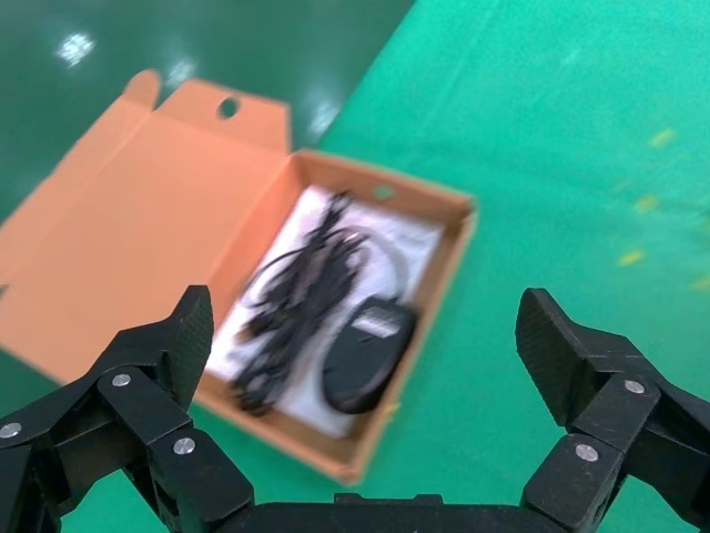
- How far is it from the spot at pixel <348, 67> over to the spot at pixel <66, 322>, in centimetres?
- Roughly 38.6 cm.
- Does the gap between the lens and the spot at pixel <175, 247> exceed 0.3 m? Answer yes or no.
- Yes.
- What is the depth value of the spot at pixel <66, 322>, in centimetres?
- Roughly 42.1 cm.
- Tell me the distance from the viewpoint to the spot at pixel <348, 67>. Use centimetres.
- Roughly 53.4 cm.
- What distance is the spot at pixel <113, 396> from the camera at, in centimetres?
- Roughly 9.9 cm.
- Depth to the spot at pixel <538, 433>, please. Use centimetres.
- Roughly 34.2 cm.
